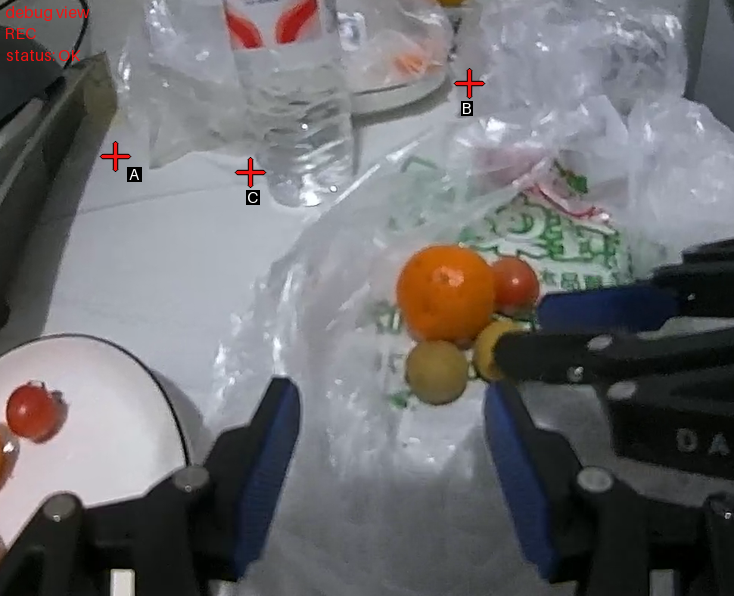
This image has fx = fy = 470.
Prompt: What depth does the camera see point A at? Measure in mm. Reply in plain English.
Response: In camera coordinates, point A has a depth of 398 millimeters.

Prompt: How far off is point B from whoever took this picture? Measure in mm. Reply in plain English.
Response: From the viewpoint of this photo, point B is 342 millimeters away.

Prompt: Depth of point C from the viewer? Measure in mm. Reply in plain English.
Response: The camera sees point C at a depth of 339 millimeters.

